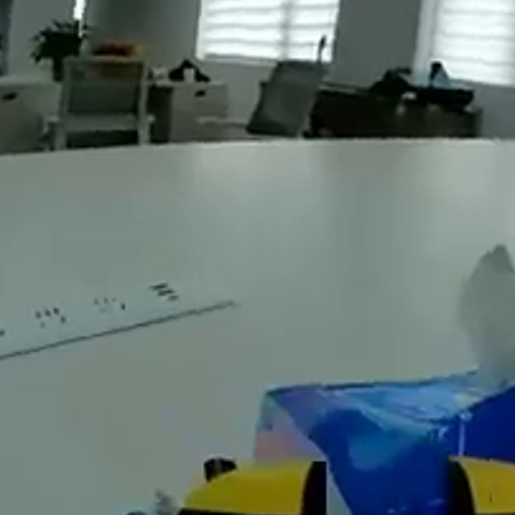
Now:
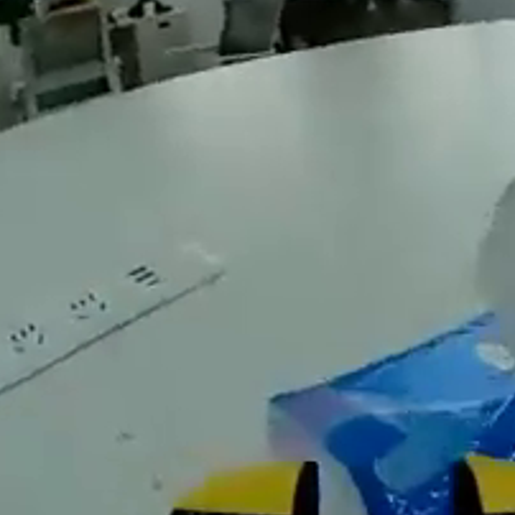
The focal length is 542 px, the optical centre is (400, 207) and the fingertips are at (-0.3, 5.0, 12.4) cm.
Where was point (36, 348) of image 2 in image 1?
[58, 326]
